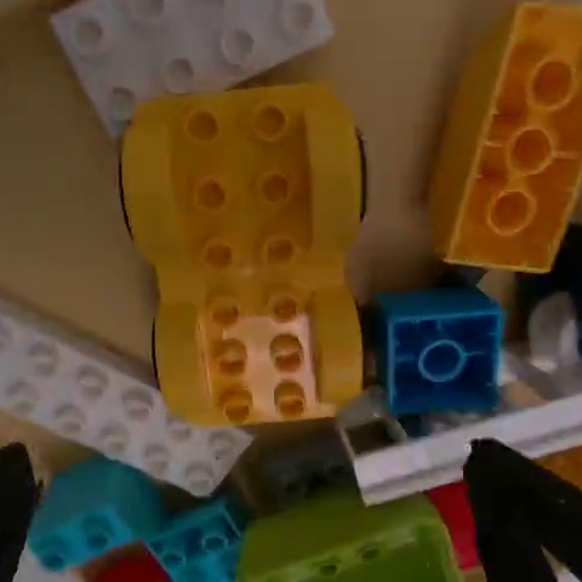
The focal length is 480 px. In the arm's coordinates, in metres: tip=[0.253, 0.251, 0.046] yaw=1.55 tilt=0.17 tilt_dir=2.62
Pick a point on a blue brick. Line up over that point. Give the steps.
Blue brick: pixel (443, 354)
Spot straight below the gripper: (240, 373)
Gap right in the picture ≈ 0.061 m
Gap up in the picture ≈ 0.002 m
Picture right, in the arm's axes = (cos(yaw), sin(yaw)) = (cos(1.55), sin(1.55)) = (0.021, 1.000)
Picture up, in the arm's axes = (-sin(yaw), cos(yaw)) = (-1.000, 0.021)
Move = gap right × picture right + gap up × picture up = 0.061 × (0.021, 1.000) + 0.002 × (-1.000, 0.021) = (-0.001, 0.061) m
Target = tip + move = (0.253, 0.251) + (-0.001, 0.061) = (0.252, 0.312) m
Length of the move = √((-0.001)² + 0.061²) = 0.061 m
Already lined up (within 0.02 m)? 0.061 ≥ 0.02, so no
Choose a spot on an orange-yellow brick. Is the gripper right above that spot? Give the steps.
Orange-yellow brick: pixel (531, 138)
Spot straight below the gripper: (240, 373)
Gap right in the picture ≈ 0.080 m
Gap up in the picture ≈ 0.063 m
Picture right, in the arm's axes = (cos(yaw), sin(yaw)) = (cos(1.55), sin(1.55)) = (0.021, 1.000)
Picture up, in the arm's axes = (-sin(yaw), cos(yaw)) = (-1.000, 0.021)
Move = gap right × picture right + gap up × picture up = 0.080 × (0.021, 1.000) + 0.063 × (-1.000, 0.021) = (-0.061, 0.081) m
Target = tip + move = (0.253, 0.251) + (-0.061, 0.081) = (0.192, 0.332) m
Length of the move = √((-0.061)² + 0.081²) = 0.101 m
Lined up (within 0.02 m)? 0.101 ≥ 0.02, so no
